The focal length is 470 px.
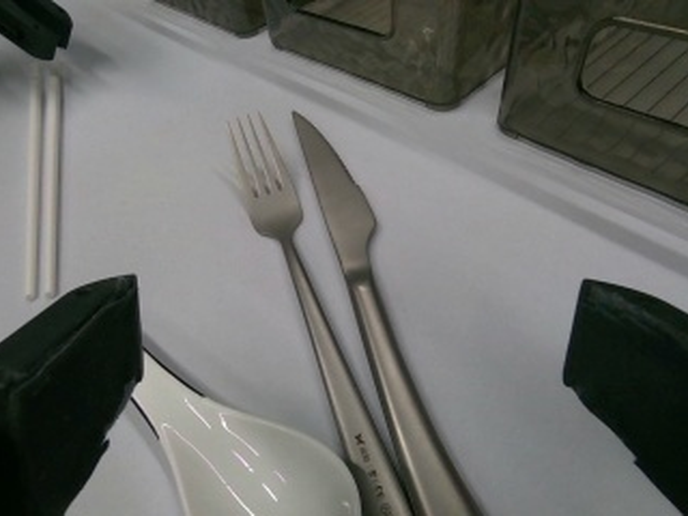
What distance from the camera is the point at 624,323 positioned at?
2.95 inches

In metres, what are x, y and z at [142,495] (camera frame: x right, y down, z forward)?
(-0.062, 0.073, 0.138)

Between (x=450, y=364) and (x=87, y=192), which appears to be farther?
(x=87, y=192)

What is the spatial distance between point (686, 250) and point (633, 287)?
0.03 meters

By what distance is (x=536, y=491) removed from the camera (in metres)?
0.13

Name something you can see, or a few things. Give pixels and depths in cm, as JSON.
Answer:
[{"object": "knife", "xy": [338, 205], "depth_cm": 20.8}, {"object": "white spoon", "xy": [261, 465], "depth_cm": 14.2}, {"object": "fork", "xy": [267, 194], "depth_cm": 22.1}]

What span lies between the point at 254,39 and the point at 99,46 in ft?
0.45

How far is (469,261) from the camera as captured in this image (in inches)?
7.28

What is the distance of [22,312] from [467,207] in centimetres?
19.6

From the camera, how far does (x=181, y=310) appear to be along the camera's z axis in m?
0.18

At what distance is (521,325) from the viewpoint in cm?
16.5

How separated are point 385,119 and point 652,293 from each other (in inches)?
5.66

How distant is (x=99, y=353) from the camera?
0.229 ft

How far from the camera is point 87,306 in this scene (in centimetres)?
7.1

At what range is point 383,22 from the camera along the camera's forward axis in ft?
0.82

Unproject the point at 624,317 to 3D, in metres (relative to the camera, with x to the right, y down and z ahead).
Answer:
(0.043, 0.009, 0.075)

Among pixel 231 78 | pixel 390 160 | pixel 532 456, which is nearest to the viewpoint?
pixel 532 456

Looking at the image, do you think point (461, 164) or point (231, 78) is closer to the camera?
point (461, 164)
